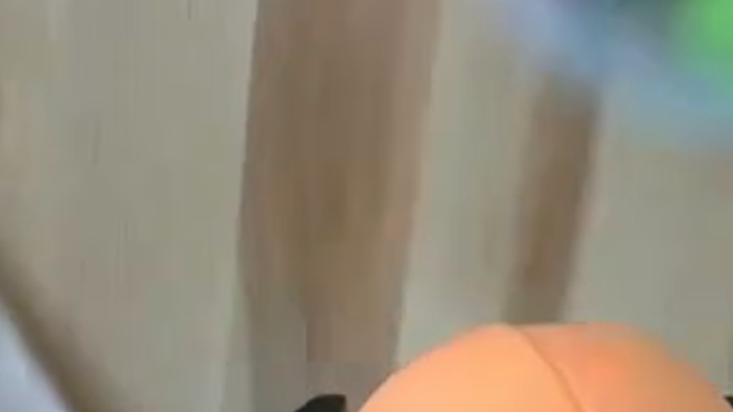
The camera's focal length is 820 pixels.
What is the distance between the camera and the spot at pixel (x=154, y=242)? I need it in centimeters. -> 20.9 centimeters
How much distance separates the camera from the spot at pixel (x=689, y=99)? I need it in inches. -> 8.0 inches
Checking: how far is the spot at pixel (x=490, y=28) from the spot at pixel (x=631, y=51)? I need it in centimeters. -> 3.6 centimeters
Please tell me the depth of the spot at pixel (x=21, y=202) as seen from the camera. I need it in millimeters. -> 207 millimeters
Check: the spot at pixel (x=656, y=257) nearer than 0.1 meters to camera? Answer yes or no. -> no
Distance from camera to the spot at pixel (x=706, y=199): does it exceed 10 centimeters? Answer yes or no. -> yes
